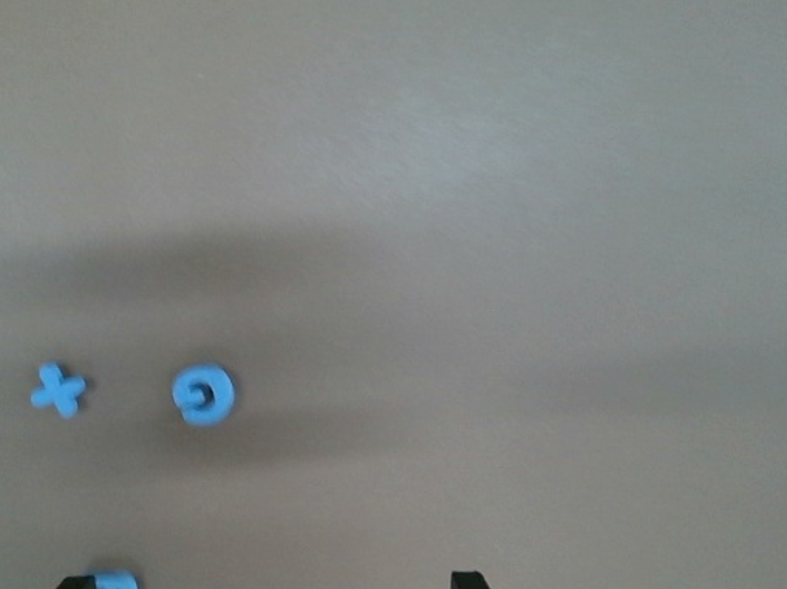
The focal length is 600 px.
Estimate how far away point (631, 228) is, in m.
0.304
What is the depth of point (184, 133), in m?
0.298
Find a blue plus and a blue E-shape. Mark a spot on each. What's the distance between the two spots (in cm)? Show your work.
Blue plus: at (61, 391), depth ~ 32.8 cm
Blue E-shape: at (203, 387), depth ~ 33.0 cm
Difference in the image plane ~ 7.8 cm
Depth difference = 33.0 - 32.8 = 0.2 cm
Straight-line distance = sqrt(difference in the image plane**2 + depth difference**2) = sqrt(7.8**2 + 0.2**2) = 7.8 cm
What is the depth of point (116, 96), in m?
0.294
